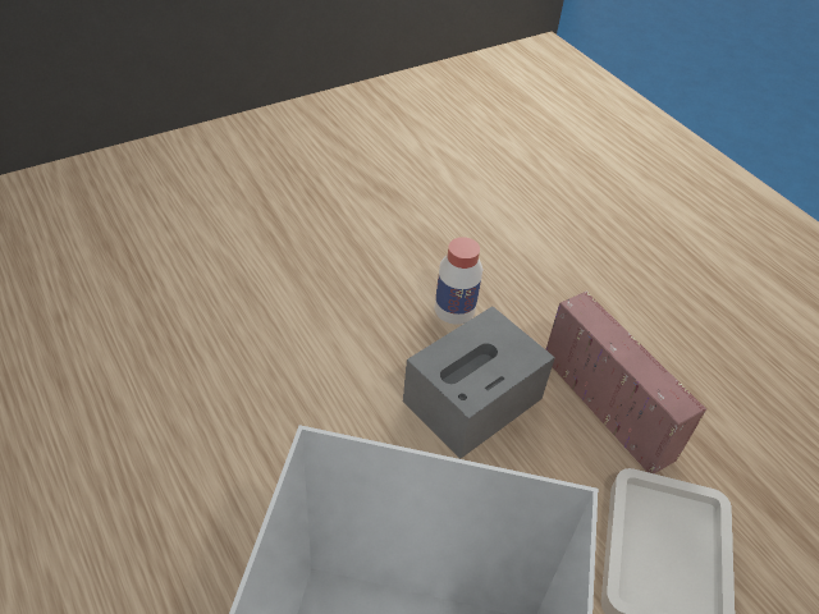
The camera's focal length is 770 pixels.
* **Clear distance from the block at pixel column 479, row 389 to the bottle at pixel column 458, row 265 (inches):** 1.4
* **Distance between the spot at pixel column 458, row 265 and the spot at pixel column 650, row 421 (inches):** 8.8
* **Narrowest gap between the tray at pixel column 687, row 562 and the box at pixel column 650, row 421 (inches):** 0.4
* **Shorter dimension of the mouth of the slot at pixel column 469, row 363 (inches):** 0.7
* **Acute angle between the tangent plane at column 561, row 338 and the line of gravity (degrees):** 0
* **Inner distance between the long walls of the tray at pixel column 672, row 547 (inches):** 3.0
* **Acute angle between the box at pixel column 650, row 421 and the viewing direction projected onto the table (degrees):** 35
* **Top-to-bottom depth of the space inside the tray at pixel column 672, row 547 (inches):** 0.4
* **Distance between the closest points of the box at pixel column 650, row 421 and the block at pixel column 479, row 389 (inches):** 1.3
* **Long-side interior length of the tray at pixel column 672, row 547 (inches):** 4.3
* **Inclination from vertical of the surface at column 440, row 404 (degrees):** 0
